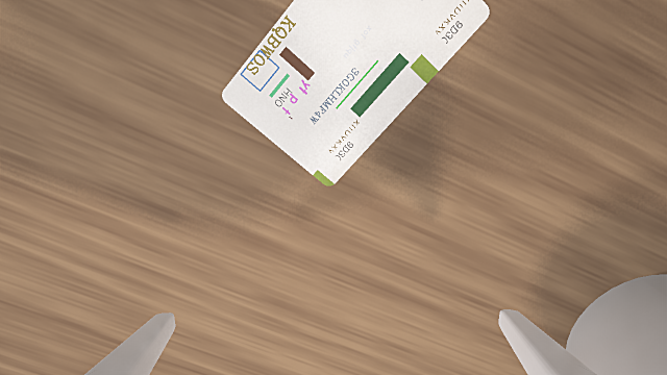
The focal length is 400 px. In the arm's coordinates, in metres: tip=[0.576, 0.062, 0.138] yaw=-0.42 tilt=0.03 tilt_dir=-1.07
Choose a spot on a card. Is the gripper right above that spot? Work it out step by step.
Card: at (345, 73)
Spot straight below the gripper: (333, 247)
Gap right in the picture ≈ 0.005 m
Gap up in the picture ≈ 0.069 m
Picture right, in the arm's axes = (cos(yaw), sin(yaw)) = (cos(-0.42), sin(-0.42)) = (0.913, -0.408)
Picture up, in the arm's axes = (-sin(yaw), cos(yaw)) = (0.408, 0.913)
Move = gap right * picture right + gap up * picture up = 0.005 * (0.913, -0.408) + 0.069 * (0.408, 0.913) = (0.033, 0.061) m
New position = tip + move = (0.576, 0.062) + (0.033, 0.061) = (0.609, 0.123) m
Distance to move = sqrt(0.033^2 + 0.061^2) = 0.069 m
Lined up (within 0.02 m)? 0.069 >= 0.02, so no
